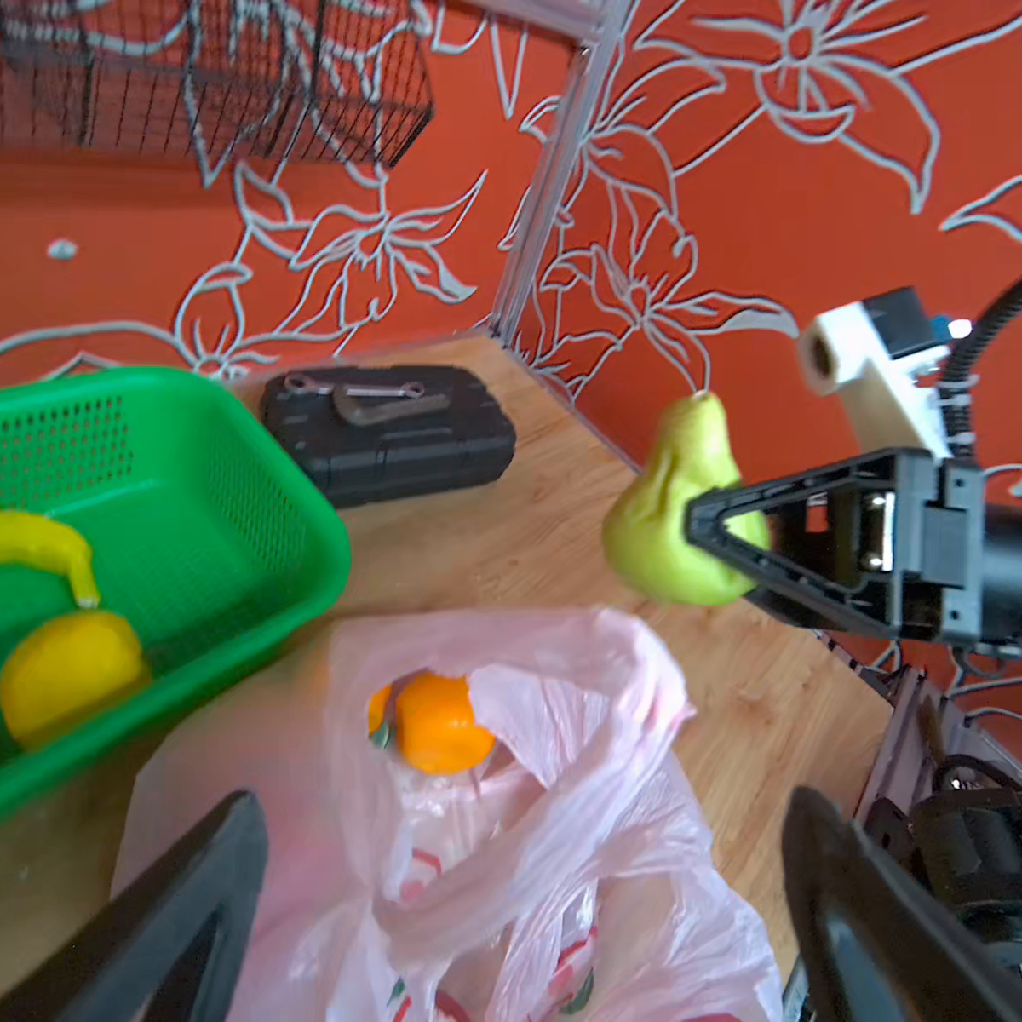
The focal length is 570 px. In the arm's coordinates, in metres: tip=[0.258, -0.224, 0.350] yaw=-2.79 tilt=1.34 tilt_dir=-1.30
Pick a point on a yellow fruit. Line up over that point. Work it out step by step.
Yellow fruit: pixel (77, 668)
Where the gripper would land: below the picture
Offset right in the picture ≈ -0.178 m
Offset up in the picture ≈ 0.148 m
Picture right, in the arm's axes = (cos(yaw), sin(yaw)) = (cos(-2.79), sin(-2.79)) = (-0.939, -0.344)
Picture up, in the arm's axes = (-sin(yaw), cos(yaw)) = (0.344, -0.939)
Move = offset right × picture right + offset up × picture up = -0.178 × (-0.939, -0.344) + 0.148 × (0.344, -0.939) = (0.218, -0.078) m
New position = tip + move = (0.258, -0.224) + (0.218, -0.078) = (0.476, -0.302) m
Length of the move = √(0.218² + (-0.078)²) = 0.232 m
Lined up to begin with (within 0.02 m)? 0.232 ≥ 0.02, so no
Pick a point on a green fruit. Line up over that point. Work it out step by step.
Green fruit: pixel (674, 572)
Where the gripper would land: below the picture
Offset right in the picture ≈ 0.088 m
Offset up in the picture ≈ 0.121 m
Picture right, in the arm's axes = (cos(yaw), sin(yaw)) = (cos(-2.79), sin(-2.79)) = (-0.939, -0.344)
Picture up, in the arm's axes = (-sin(yaw), cos(yaw)) = (0.344, -0.939)
Move = offset right × picture right + offset up × picture up = 0.088 × (-0.939, -0.344) + 0.121 × (0.344, -0.939) = (-0.041, -0.144) m
New position = tip + move = (0.258, -0.224) + (-0.041, -0.144) = (0.217, -0.368) m
Length of the move = √((-0.041)² + (-0.144)²) = 0.150 m
Lined up to begin with (within 0.02 m)? 0.150 ≥ 0.02, so no
